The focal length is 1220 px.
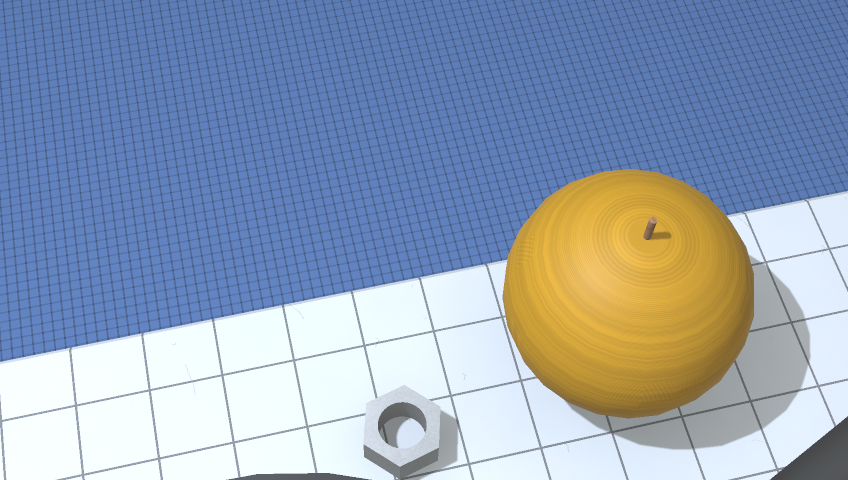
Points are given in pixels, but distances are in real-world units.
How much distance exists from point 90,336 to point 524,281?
3.169ft

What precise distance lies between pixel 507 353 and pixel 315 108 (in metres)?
1.013

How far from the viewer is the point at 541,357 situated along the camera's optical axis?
393mm

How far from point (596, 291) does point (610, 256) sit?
0.012 metres

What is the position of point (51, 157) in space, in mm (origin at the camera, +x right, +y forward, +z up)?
(-424, 1385, 94)

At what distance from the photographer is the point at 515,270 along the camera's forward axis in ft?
1.309

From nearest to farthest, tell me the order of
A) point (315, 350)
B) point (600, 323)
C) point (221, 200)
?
point (600, 323) → point (315, 350) → point (221, 200)

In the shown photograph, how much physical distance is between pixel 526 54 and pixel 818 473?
1.210 metres

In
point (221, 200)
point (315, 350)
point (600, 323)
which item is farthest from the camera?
point (221, 200)

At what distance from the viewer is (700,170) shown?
54.80 inches

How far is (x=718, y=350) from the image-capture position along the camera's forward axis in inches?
15.09

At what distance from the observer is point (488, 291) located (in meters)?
0.456

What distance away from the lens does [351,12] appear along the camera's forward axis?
4.910 ft

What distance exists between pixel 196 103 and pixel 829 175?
73.7 centimetres

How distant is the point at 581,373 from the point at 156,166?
1065 mm

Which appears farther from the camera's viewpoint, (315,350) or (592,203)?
(315,350)

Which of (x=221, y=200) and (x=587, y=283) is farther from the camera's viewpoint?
(x=221, y=200)

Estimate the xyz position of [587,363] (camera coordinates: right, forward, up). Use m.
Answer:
(0.051, 0.381, -0.039)

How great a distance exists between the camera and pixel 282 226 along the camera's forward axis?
1346 mm

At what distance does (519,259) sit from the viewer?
0.399 m

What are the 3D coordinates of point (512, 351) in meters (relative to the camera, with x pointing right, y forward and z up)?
(0.032, 0.444, -0.041)

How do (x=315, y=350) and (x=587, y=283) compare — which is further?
(x=315, y=350)

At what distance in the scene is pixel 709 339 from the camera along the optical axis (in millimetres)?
379
